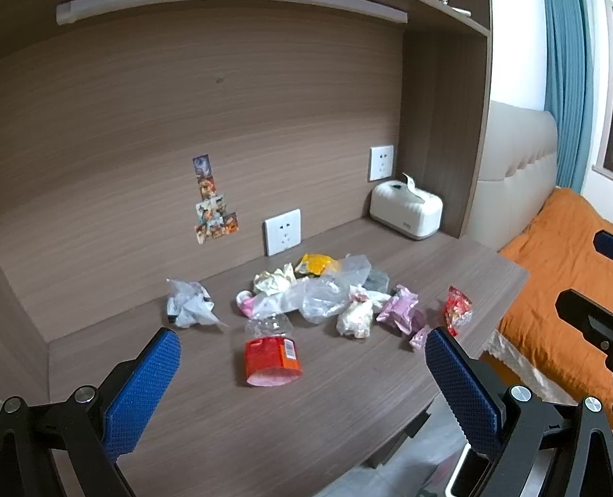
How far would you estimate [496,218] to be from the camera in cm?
90.6

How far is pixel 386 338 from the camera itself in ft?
1.474

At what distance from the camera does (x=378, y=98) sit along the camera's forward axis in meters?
0.631

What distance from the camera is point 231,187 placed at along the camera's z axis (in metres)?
0.526

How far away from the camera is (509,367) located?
812 millimetres

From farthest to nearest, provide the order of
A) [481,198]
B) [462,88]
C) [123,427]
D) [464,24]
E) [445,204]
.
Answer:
[481,198] > [445,204] > [462,88] > [464,24] > [123,427]

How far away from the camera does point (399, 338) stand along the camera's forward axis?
1.467 feet

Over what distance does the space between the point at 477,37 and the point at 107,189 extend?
2.492ft

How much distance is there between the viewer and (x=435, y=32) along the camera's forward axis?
0.513 metres

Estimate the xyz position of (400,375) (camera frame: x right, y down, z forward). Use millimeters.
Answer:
(134, 180, 387)

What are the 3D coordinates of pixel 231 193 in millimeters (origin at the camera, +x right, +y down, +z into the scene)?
(-136, -100, 532)

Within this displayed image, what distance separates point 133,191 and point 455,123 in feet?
2.194

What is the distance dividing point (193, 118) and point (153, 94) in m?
0.079

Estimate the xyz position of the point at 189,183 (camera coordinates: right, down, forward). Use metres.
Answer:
(-0.197, -0.110, 0.474)

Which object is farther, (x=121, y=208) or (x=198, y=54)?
(x=121, y=208)

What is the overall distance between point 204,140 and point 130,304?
33.2 centimetres

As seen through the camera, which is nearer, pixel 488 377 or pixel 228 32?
pixel 488 377

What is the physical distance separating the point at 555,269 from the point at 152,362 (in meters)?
1.417

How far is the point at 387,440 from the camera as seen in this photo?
30.7cm

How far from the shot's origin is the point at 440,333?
4.06 inches

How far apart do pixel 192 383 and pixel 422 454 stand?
998 mm

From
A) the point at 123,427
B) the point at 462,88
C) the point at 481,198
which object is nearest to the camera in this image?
the point at 123,427

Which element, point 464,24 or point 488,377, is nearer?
point 488,377
